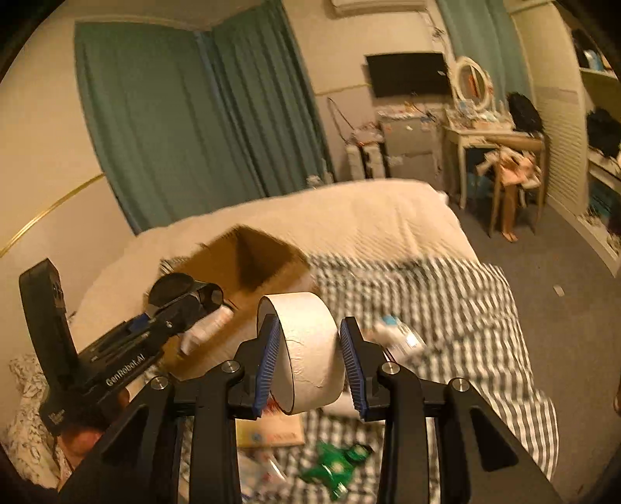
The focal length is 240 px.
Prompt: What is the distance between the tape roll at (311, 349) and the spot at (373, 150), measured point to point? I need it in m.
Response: Approx. 1.90 meters.

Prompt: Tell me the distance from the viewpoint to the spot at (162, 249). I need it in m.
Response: Approx. 0.82 meters.

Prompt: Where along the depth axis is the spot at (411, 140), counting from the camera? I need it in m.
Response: Approx. 1.61 meters.

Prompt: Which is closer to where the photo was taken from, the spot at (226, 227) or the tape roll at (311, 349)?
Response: The tape roll at (311, 349).

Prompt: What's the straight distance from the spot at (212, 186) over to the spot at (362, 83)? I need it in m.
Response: Approx. 1.64 meters.

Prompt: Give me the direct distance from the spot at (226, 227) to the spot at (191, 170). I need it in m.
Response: Approx. 1.22 meters.

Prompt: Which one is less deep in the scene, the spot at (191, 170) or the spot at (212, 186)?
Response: The spot at (191, 170).

